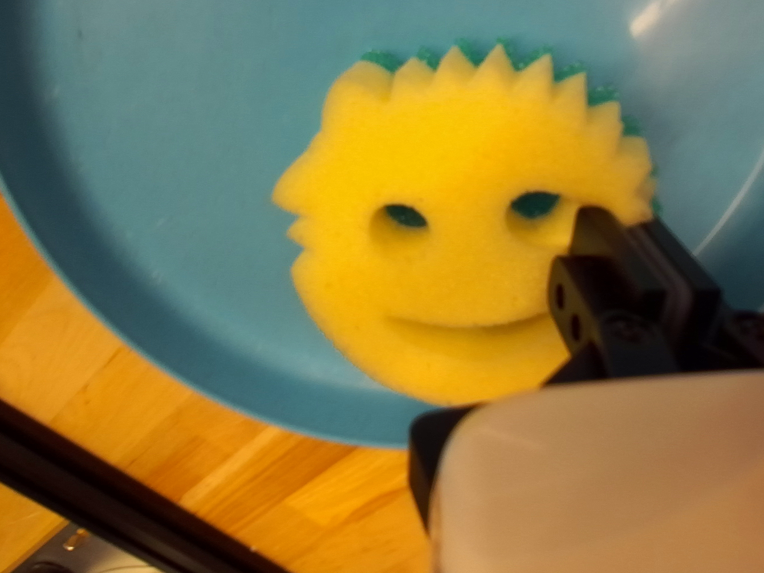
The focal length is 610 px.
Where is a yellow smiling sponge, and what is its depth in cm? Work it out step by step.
Pixel: (464, 265)
Endpoints: (361, 369), (550, 55)
Span in pixels = sqrt((550 - 361)^2 + (369 - 55)^2) = 366 px
True span: about 10.0 cm
Depth = focal length * true span / span in pixels = 610 * 10.0 / 366 = 16.7 cm
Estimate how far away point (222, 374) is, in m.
0.23
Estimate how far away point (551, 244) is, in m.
0.16
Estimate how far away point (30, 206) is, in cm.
18.9
